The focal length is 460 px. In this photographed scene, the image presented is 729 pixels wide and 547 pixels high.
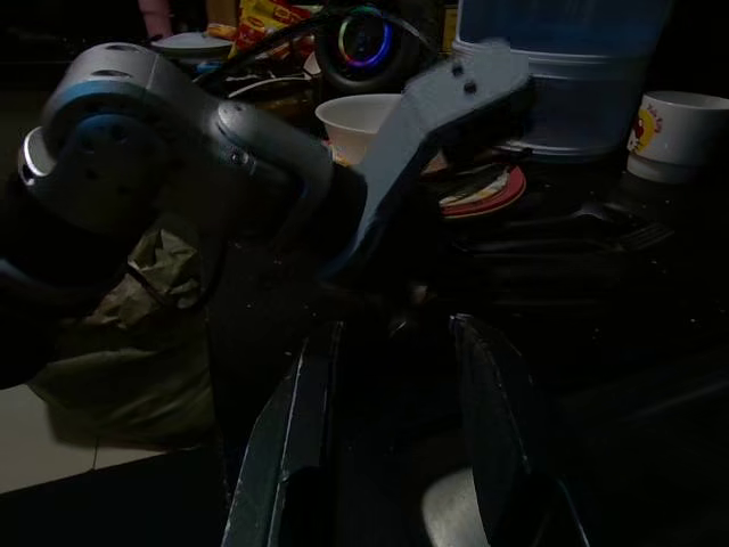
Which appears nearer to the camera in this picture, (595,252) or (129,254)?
(129,254)

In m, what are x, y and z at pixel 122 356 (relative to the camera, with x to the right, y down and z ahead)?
(-0.495, 0.190, 0.950)

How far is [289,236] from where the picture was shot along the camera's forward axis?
22.1 cm

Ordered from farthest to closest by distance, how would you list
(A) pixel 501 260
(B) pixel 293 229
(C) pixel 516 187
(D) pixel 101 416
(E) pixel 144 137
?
(D) pixel 101 416 → (C) pixel 516 187 → (A) pixel 501 260 → (B) pixel 293 229 → (E) pixel 144 137

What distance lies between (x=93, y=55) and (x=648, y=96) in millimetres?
510

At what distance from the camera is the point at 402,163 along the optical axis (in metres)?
0.21

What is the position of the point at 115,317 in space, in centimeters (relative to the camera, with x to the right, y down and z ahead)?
(-50.6, 10.9, 94.4)

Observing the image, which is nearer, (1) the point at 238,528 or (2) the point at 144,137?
(1) the point at 238,528

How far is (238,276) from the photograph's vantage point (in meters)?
0.33

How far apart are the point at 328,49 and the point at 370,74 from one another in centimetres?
7.3

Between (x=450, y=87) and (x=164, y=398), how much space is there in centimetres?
103.1

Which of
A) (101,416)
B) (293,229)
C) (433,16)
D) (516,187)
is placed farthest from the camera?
(101,416)

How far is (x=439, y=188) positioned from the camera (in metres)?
0.40

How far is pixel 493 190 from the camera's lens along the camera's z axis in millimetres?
404

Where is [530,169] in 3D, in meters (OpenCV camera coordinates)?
(0.188, -0.107, 0.513)

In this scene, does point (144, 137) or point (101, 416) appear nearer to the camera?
point (144, 137)

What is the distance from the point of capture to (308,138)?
0.21m

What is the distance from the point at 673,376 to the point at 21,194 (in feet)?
1.15

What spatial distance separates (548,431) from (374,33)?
0.62 meters

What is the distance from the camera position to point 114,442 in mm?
1067

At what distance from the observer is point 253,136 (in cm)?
19.7

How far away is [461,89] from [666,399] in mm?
217

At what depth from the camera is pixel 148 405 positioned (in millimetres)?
1021
